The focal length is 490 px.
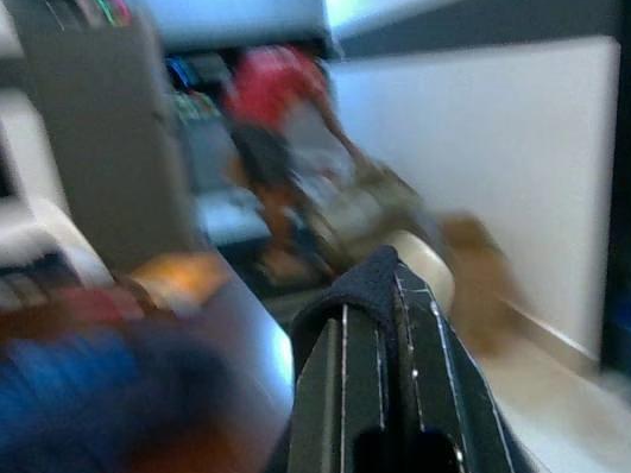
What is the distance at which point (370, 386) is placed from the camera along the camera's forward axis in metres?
0.072

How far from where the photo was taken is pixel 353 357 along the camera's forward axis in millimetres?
79

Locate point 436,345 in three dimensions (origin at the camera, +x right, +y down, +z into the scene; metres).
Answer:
(0.019, 0.017, 0.077)

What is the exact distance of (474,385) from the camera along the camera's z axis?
71 mm

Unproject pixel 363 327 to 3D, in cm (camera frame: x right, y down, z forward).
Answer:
(0.8, 1.6, 8.6)

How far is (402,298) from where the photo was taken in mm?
90

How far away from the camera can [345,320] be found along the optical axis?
0.287 feet

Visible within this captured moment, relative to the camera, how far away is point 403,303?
0.290 feet

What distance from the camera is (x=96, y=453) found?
401 millimetres

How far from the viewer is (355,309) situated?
9.1 cm

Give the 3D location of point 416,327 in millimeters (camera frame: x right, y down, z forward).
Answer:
(17, 15, 81)

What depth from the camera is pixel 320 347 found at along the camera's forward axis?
0.084m
